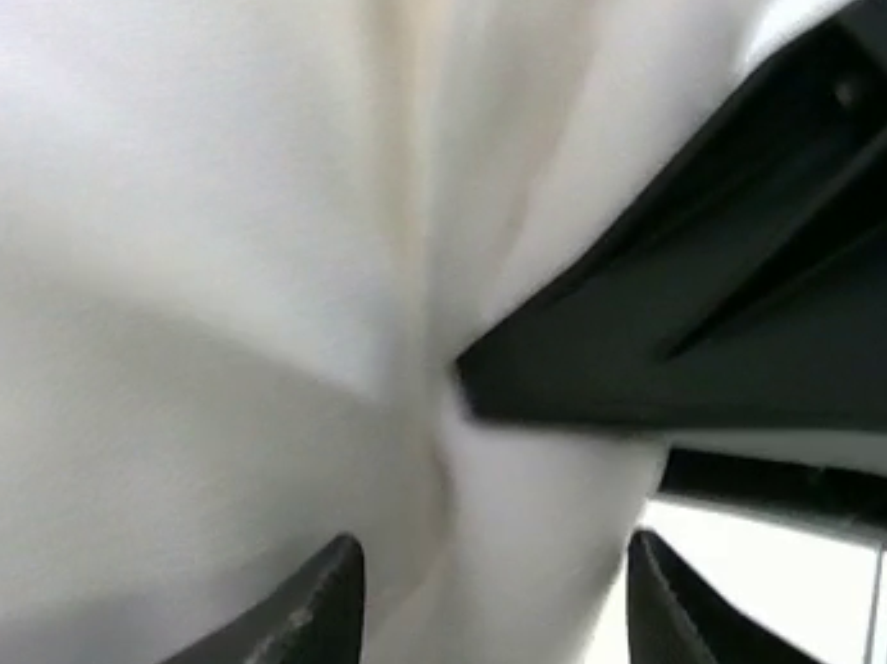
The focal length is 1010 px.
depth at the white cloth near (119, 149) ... 0.13 metres
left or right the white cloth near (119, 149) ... Left
